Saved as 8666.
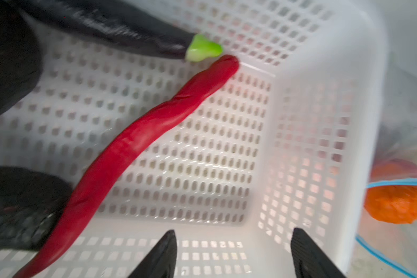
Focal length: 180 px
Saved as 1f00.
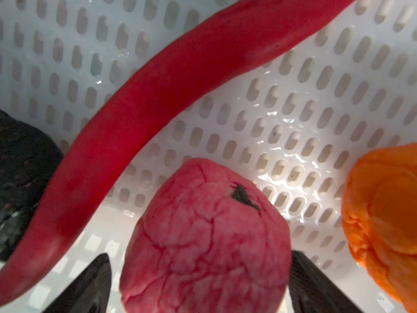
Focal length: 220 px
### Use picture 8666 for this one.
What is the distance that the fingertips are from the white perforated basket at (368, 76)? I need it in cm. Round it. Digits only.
15

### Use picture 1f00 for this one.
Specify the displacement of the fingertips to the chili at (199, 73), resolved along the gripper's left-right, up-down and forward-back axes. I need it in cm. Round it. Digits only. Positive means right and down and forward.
(0, -7, 3)

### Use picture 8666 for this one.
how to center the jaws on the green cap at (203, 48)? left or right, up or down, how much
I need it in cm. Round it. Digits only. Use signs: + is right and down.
(-3, -8)

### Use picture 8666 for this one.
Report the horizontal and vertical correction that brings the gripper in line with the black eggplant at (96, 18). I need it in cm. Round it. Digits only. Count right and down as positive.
(-10, -10)

